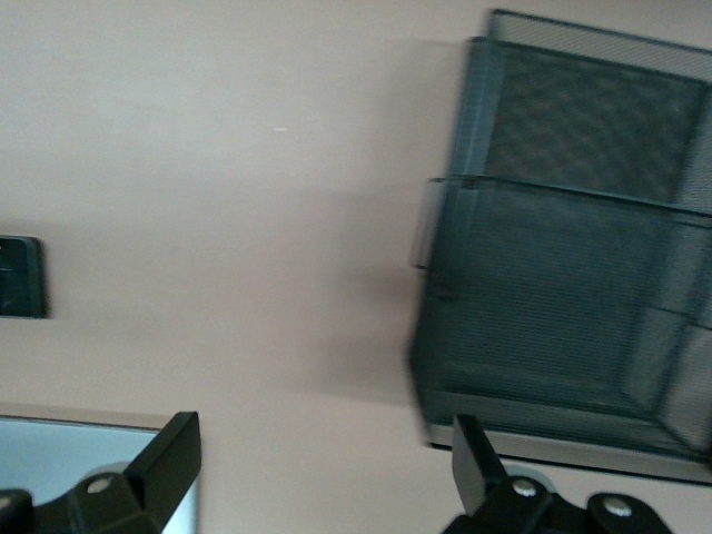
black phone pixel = (19,278)
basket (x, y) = (569,289)
